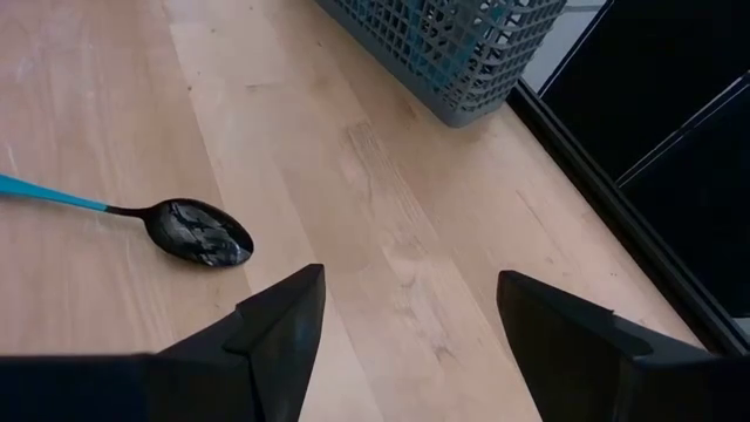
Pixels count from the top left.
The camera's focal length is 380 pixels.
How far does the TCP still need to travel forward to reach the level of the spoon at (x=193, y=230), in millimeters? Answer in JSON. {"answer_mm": 121}
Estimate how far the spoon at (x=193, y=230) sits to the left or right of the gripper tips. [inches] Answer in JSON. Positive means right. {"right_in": -4.9}
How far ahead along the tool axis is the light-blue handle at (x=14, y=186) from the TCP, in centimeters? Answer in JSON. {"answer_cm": 12.5}
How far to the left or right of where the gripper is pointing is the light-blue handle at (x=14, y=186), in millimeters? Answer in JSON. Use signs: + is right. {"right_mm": -233}
